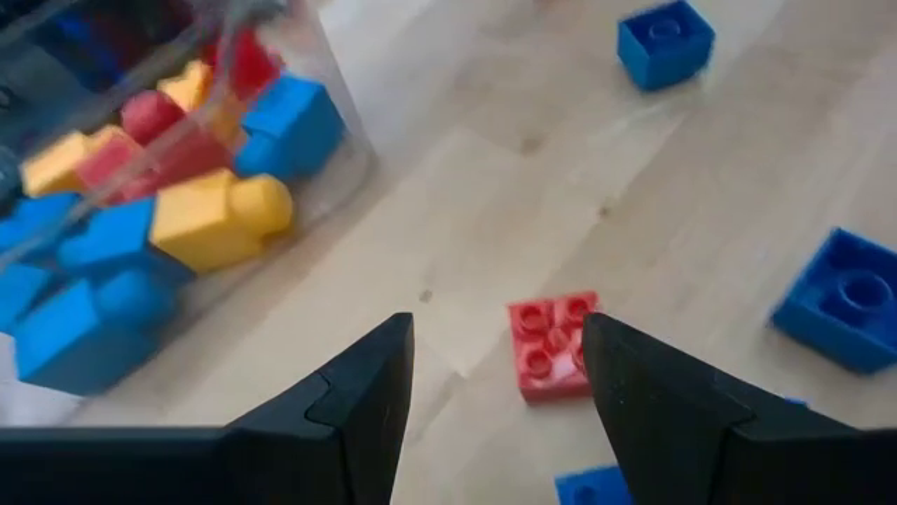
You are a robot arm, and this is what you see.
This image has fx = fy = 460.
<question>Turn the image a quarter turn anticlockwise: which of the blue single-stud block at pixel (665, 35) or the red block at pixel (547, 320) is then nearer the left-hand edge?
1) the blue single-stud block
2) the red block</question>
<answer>1</answer>
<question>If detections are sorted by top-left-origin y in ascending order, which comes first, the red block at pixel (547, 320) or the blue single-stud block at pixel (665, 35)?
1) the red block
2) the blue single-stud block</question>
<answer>2</answer>
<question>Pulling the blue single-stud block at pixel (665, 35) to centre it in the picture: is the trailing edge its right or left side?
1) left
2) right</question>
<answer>2</answer>
